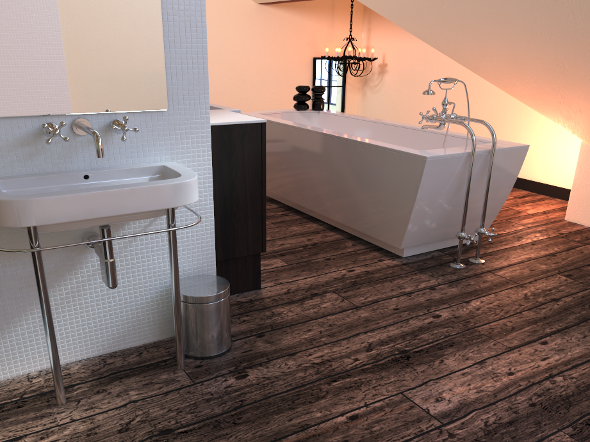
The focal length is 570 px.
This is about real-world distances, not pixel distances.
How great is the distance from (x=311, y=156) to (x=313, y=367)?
187 centimetres

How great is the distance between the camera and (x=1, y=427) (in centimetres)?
182

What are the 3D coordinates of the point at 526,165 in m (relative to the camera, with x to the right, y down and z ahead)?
(2.02, -0.48, 4.95)

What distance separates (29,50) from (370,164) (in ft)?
6.34

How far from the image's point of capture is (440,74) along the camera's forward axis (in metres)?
5.64

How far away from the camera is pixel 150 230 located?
2.17m

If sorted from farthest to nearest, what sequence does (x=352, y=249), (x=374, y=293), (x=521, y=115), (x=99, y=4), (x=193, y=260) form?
(x=521, y=115) → (x=352, y=249) → (x=374, y=293) → (x=193, y=260) → (x=99, y=4)

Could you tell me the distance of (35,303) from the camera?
80.2 inches

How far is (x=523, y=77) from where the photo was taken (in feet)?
12.6

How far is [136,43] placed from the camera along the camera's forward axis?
194cm

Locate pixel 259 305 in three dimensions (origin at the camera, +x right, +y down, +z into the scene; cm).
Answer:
(-17, 40, 268)

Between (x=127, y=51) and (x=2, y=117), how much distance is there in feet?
1.48

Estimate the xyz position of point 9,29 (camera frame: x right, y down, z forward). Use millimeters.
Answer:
(-859, -577, 1736)

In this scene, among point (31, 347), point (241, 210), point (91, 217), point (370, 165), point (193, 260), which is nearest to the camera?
point (91, 217)

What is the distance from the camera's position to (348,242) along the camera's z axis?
3.57 m

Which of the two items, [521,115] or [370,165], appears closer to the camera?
[370,165]

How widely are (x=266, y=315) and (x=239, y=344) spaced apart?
286mm

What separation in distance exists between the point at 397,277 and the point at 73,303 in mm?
1649

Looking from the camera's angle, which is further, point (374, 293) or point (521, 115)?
point (521, 115)

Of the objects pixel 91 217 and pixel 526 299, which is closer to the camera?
pixel 91 217

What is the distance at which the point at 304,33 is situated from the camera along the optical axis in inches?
244

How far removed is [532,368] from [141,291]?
61.4 inches

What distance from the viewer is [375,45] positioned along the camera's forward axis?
252 inches
